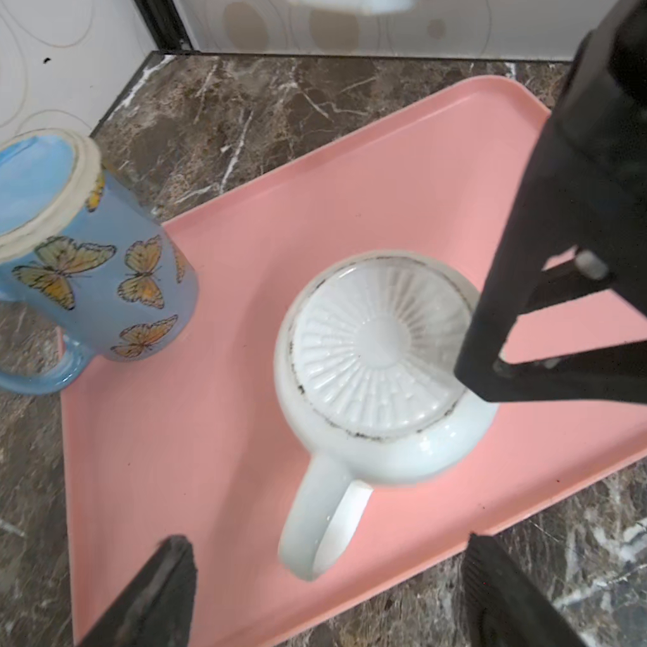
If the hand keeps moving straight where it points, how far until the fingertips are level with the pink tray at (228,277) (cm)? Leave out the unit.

22.5

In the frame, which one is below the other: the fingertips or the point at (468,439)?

the fingertips

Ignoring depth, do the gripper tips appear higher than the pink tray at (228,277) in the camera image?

no

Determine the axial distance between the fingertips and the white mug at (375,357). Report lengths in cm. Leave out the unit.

7.8

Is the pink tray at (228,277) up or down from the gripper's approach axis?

down

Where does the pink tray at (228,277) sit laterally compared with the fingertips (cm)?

left by 7.0

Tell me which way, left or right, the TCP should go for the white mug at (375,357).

right

